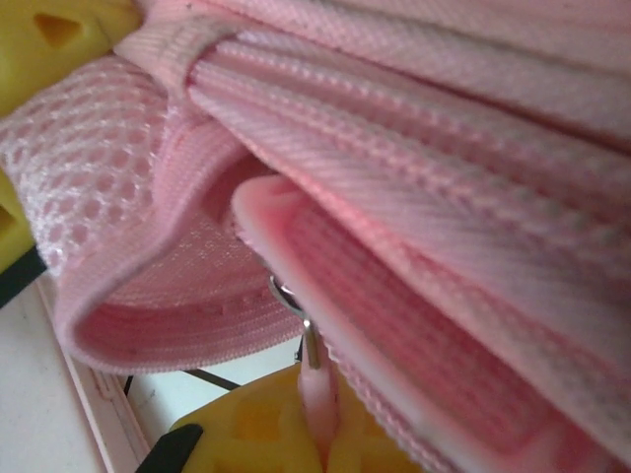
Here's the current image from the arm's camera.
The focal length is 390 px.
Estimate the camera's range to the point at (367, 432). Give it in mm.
61 mm
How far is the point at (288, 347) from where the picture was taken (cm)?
16.7 cm
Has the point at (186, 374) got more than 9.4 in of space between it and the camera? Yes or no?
no
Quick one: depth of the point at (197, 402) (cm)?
18.1 cm
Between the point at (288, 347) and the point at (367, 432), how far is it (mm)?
108 mm
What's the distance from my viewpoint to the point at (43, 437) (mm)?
181 mm
